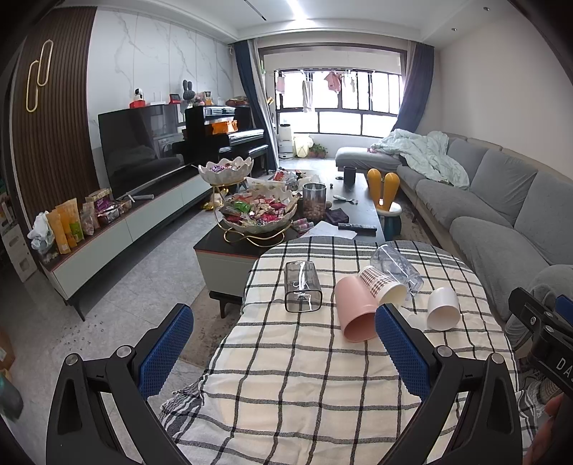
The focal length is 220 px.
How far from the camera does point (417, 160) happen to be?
1.82 metres

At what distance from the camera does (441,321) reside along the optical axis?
0.31 metres

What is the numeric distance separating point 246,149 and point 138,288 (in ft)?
6.88

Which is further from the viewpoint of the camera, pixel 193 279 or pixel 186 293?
pixel 193 279

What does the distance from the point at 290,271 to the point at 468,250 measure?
927 mm

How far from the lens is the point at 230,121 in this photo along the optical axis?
2.19m

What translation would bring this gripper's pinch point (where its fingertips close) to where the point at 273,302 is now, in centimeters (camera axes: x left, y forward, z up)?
(2.0, 28.6, -8.0)

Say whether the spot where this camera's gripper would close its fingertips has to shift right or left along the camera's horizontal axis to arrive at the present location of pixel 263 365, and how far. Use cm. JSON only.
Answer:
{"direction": "left", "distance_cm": 3.1}

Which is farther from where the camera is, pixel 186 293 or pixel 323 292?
pixel 186 293

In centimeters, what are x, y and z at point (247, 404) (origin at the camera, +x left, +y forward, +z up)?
(5.1, 24.5, -22.7)

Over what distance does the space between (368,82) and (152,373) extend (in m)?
4.94

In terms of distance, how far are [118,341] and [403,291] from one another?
122.9 cm

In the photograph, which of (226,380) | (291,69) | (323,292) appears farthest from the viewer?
(291,69)

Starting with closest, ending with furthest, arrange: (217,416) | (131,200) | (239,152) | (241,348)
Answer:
(217,416), (241,348), (131,200), (239,152)

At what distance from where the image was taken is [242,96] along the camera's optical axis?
9.591 ft

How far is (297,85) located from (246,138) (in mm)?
2181

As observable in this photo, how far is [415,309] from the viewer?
0.37 m

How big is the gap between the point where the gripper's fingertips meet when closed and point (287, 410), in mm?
221

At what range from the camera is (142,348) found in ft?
0.21

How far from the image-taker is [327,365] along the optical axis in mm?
299

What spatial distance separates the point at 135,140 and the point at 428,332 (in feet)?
6.96

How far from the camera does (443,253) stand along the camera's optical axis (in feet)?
1.70

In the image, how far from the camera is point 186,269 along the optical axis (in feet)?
4.36

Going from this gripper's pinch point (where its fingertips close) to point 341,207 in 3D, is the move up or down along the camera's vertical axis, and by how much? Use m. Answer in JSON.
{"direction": "up", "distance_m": 0.209}

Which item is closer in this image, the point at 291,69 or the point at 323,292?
the point at 323,292

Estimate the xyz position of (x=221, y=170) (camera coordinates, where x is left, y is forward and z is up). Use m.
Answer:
(0.194, 0.641, 0.227)

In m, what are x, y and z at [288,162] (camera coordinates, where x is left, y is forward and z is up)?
(-0.089, 4.052, 1.559)
